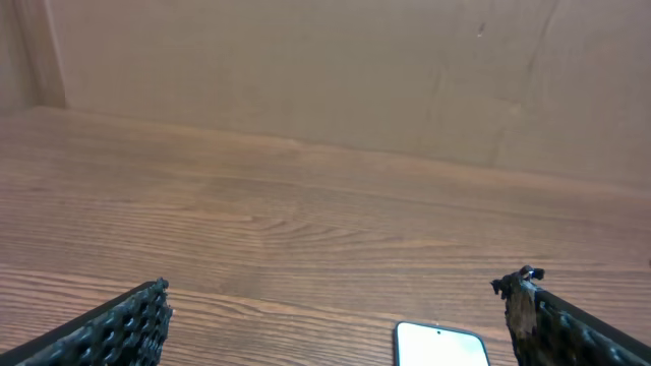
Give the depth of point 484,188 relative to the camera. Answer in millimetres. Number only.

540

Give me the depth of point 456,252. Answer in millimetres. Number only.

391

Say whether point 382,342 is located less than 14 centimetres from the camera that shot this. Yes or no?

no

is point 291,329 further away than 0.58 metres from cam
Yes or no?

no

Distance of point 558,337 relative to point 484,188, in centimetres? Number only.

51.1

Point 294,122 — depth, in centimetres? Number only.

61.2

